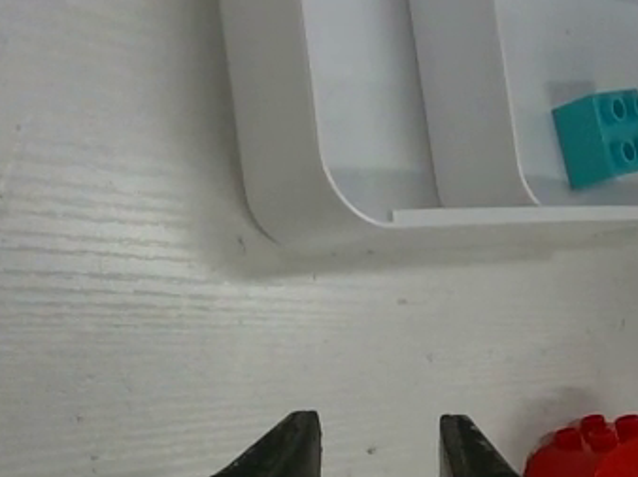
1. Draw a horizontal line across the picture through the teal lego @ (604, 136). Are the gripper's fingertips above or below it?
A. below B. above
A
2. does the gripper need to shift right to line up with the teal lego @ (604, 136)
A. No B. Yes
B
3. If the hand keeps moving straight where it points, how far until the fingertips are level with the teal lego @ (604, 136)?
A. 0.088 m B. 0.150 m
B
